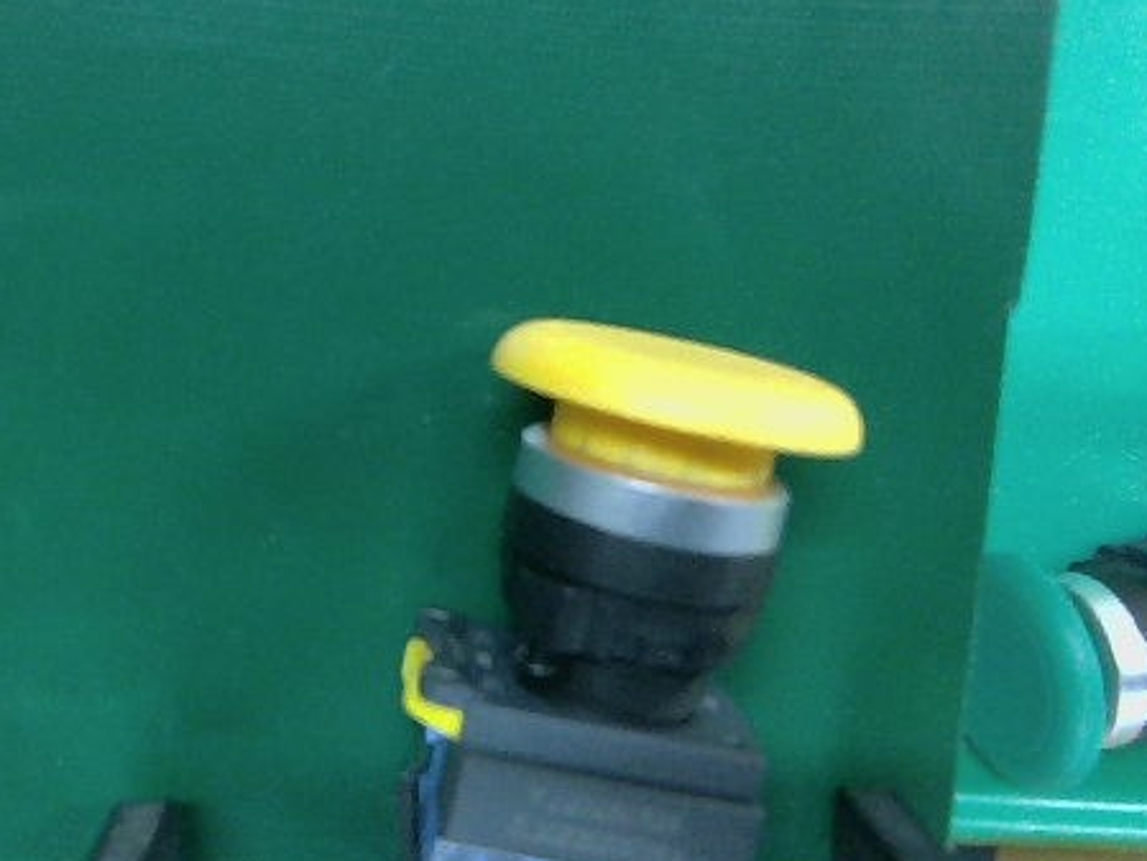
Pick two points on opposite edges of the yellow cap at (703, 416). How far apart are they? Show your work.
Real size ≈ 3.9 cm
Opposite edges: (504, 377), (860, 448)
Size in pixels = √((860 − 504)² + (448 − 377)²) = 363 px
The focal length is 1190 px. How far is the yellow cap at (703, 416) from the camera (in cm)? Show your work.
Distance = focal length × real size ÷ size in pixels = 1190 × 3.9 ÷ 363 = 12.8 cm
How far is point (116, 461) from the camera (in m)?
0.137
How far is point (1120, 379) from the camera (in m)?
0.219
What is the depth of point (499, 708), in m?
0.123
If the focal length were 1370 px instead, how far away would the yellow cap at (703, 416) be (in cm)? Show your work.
Distance = focal length × real size ÷ size in pixels = 1370 × 3.9 ÷ 363 = 14.7 cm
